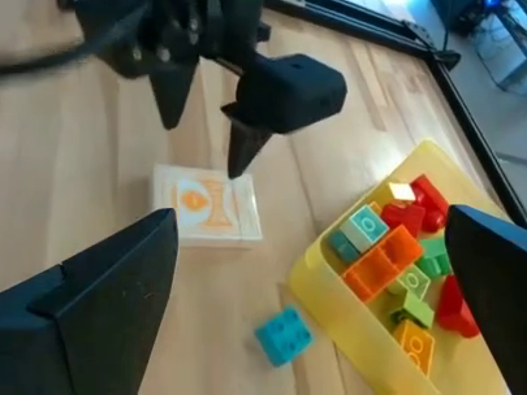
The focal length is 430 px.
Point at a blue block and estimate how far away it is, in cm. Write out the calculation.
Location: (285, 337)
Edges: (265, 351), (303, 323)
Span in pixels = sqrt((303 - 265)**2 + (351 - 323)**2) = 47 px
True span ~ 3.6 cm
Depth = focal length * true span / span in pixels = 430 * 3.6 / 47 = 32.9 cm
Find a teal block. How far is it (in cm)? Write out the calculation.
Location: (363, 226)
Edges: (351, 214), (375, 241)
Span in pixels = sqrt((375 - 351)**2 + (241 - 214)**2) = 36 px
True span ~ 3.3 cm
Depth = focal length * true span / span in pixels = 430 * 3.3 / 36 = 39.4 cm
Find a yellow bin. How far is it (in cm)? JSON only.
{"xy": [354, 322], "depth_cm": 32.6}
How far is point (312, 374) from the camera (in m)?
0.334
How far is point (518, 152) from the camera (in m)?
2.790
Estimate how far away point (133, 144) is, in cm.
37.8
